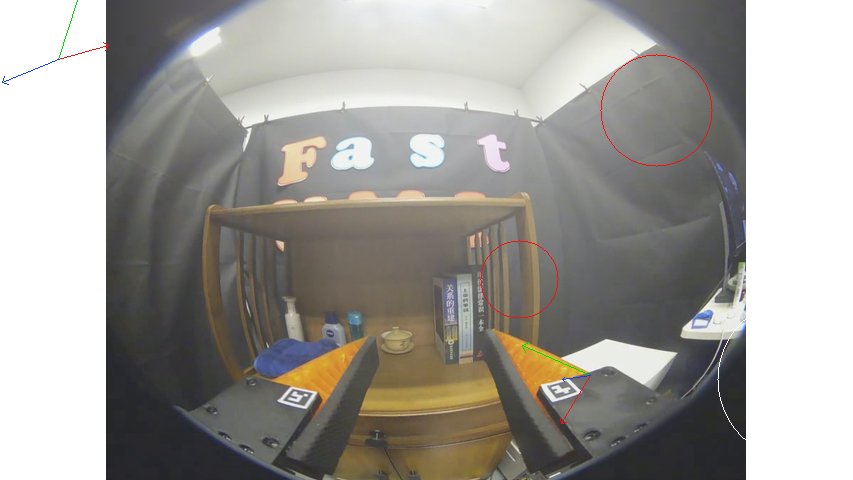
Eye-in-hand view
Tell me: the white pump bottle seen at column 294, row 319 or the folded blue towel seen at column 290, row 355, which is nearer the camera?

folded blue towel

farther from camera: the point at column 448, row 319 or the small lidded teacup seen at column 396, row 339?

small lidded teacup seen at column 396, row 339

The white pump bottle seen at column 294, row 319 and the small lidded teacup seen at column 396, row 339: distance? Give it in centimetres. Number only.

29.5

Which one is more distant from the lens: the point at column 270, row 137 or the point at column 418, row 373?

point at column 270, row 137

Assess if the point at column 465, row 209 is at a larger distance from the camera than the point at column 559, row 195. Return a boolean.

false

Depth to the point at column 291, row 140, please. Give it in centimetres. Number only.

102.6

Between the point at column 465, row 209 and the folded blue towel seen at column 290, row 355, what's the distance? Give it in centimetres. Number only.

49.7

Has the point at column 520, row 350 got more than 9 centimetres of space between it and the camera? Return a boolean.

true

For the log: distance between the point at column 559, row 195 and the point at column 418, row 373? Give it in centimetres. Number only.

128.6

